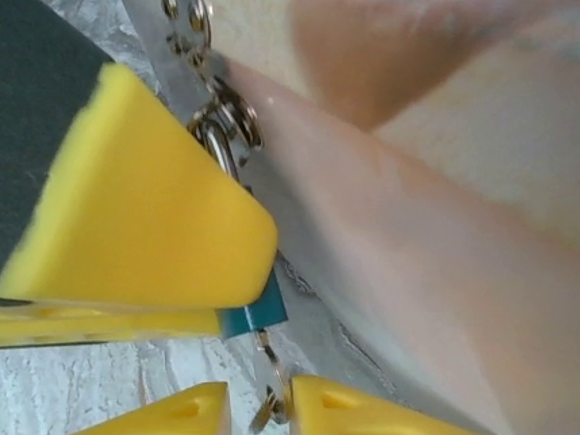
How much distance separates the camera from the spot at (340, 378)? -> 17.9 centimeters
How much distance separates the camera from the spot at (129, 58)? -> 34.0 centimeters
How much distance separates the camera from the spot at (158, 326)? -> 9.9 centimeters
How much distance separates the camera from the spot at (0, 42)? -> 7.0 centimeters
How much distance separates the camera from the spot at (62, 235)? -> 6.5 centimeters
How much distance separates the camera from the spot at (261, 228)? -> 8.5 centimeters
